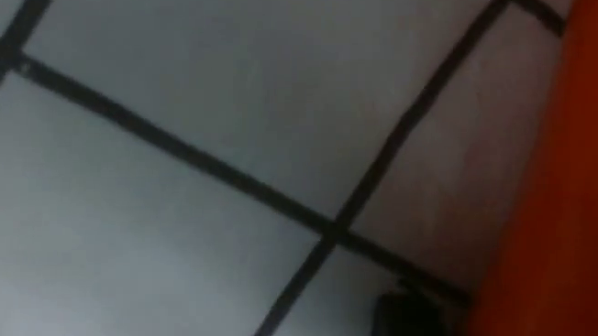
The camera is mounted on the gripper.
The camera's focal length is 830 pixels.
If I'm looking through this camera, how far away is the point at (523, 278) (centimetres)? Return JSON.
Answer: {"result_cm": 9}
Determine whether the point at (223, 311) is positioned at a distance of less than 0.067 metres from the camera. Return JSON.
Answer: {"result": false}
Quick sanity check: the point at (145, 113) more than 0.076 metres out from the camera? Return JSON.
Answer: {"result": true}
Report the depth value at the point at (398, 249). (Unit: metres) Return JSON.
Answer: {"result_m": 0.12}
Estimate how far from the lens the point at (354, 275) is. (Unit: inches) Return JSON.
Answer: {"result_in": 5}
